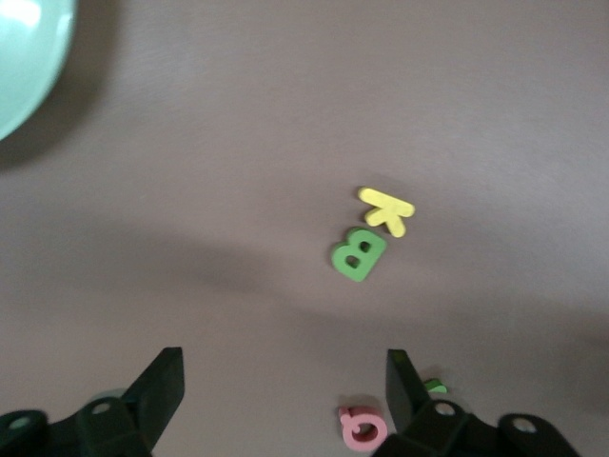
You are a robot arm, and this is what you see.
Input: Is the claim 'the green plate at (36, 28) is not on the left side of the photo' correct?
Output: No
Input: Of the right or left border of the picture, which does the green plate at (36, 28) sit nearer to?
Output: Left
